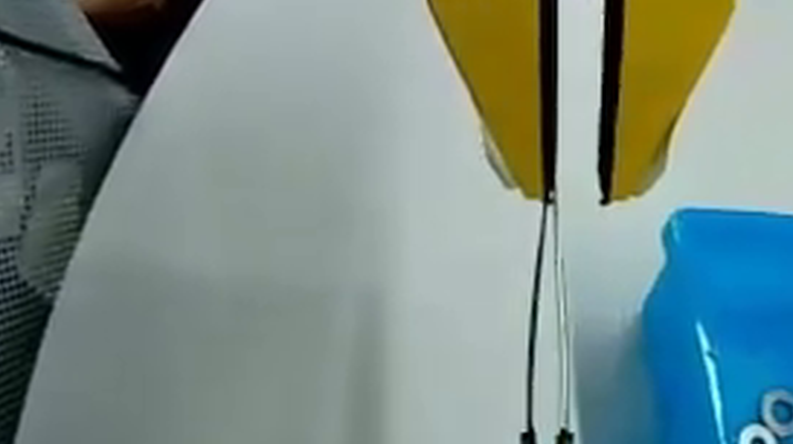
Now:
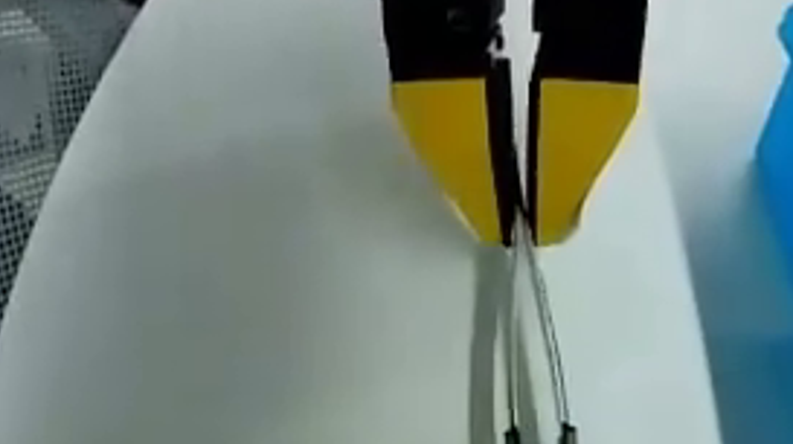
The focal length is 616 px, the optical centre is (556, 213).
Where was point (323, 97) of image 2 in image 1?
[302, 233]
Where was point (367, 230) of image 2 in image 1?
[337, 355]
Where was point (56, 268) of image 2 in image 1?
[79, 353]
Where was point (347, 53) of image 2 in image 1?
[321, 193]
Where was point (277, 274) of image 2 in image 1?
[267, 384]
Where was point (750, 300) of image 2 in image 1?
[620, 429]
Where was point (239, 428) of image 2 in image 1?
out of view
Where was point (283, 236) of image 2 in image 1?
[271, 353]
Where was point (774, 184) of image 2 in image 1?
[650, 339]
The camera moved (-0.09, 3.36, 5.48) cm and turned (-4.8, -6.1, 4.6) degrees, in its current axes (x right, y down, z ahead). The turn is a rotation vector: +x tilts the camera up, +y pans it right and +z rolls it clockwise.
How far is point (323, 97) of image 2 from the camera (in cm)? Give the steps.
Match in image 1: (302, 233)
Lens distortion: too large to triangulate
Depth: about 19.1 cm
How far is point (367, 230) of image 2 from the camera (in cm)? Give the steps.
Match in image 1: (337, 355)
Lens distortion: too large to triangulate
Depth: about 16.2 cm
